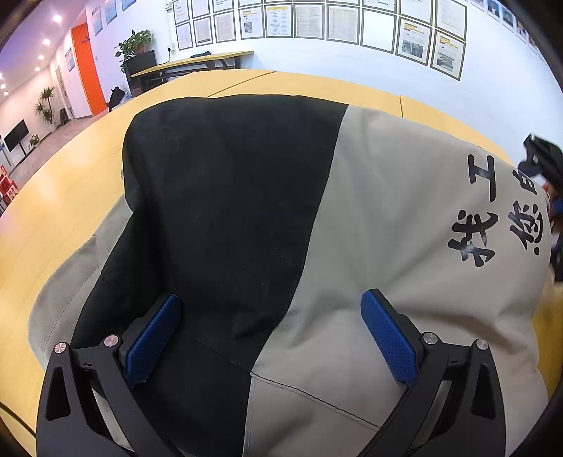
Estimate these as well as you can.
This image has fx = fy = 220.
Estimate depth: the spot at (x=280, y=49). No need to be exact. Tell me briefly.
Answer: Measured from the camera, the spot at (x=280, y=49) is 1.2 metres away.
Please tell me the depth of the spot at (x=274, y=56) as seen from the camera. No need to be exact. Tell me briefly.
Answer: The spot at (x=274, y=56) lies at roughly 1.3 metres from the camera.
What's the range from the camera to the spot at (x=266, y=52)? No need to be exact. Tell me briefly.
Answer: Along the camera's viewing axis, the spot at (x=266, y=52) is 1.3 metres out.
Tell me how far into the scene the spot at (x=291, y=58) sits, measured from the camera. No need to be exact. Tell me briefly.
Answer: The depth of the spot at (x=291, y=58) is 1.3 metres.
Tell me whether the spot at (x=263, y=417) is closer to the camera than the spot at (x=125, y=361). Write 1 for yes and 0 for no.
Answer: 0
Say whether the spot at (x=414, y=358) is located less than 0.028 metres from the camera that shot this. Write 1 for yes and 0 for no.
Answer: 0
